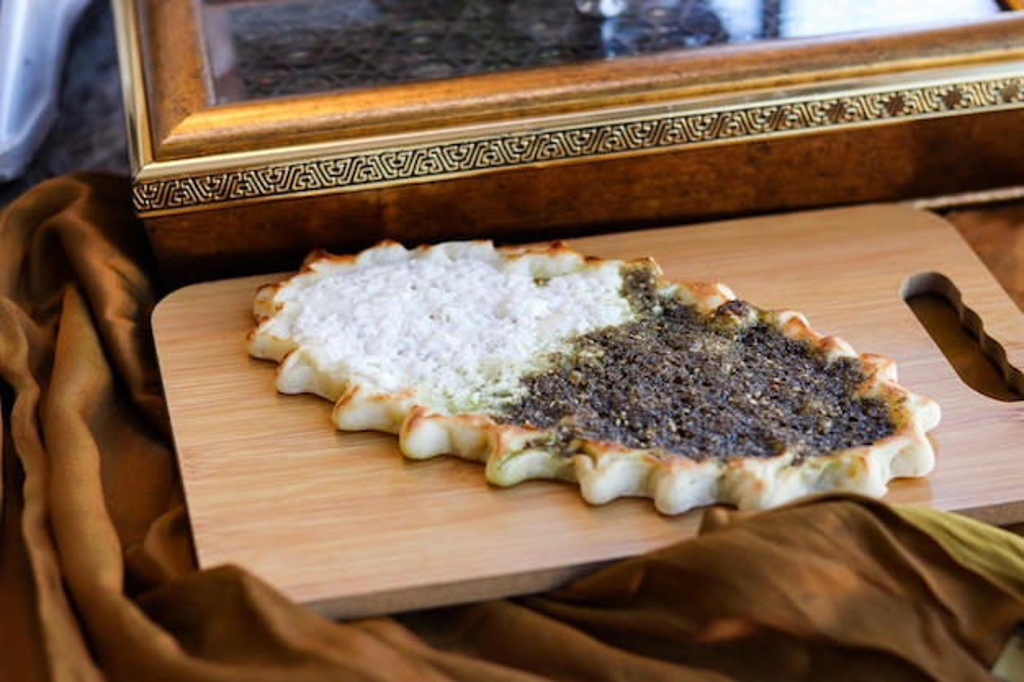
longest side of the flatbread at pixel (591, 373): 24 centimetres
